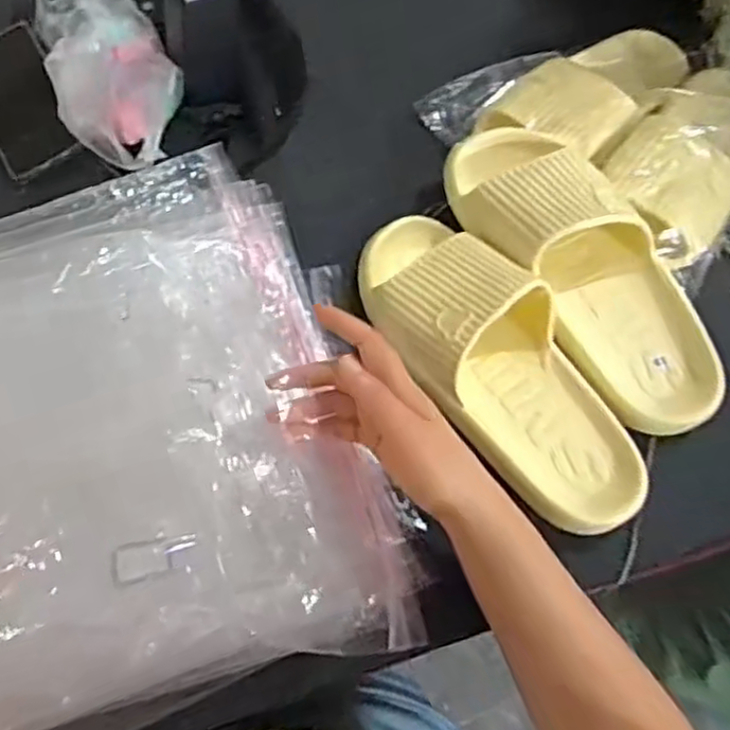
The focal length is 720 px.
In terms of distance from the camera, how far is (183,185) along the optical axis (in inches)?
21.31

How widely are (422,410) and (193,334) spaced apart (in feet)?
0.577

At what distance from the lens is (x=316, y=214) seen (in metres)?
0.603

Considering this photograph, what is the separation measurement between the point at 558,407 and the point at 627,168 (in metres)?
0.205

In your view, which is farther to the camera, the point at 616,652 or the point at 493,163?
the point at 493,163

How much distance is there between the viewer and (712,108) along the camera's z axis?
0.647 m

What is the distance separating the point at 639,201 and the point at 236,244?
1.053 ft

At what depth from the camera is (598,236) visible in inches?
23.28

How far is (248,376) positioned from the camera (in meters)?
0.512

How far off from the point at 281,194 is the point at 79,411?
9.99 inches

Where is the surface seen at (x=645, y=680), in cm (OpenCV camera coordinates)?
(15.4, 17.9, 47.4)

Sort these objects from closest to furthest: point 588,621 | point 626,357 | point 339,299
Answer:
point 588,621 < point 339,299 < point 626,357

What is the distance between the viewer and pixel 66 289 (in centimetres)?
49.3

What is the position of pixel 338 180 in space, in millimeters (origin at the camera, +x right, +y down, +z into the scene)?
(-27, -162, 620)

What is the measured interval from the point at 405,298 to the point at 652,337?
0.602 ft

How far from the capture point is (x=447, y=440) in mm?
449

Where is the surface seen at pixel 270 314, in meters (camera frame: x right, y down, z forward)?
(-0.074, -0.040, 0.536)

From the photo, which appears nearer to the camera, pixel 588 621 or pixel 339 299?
pixel 588 621

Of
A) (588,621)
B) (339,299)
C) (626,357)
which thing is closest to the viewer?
(588,621)

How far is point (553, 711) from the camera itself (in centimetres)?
48.0

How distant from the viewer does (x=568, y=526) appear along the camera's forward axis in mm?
519

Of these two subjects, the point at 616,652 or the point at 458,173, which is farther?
the point at 458,173

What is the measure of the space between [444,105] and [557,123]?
0.335 ft
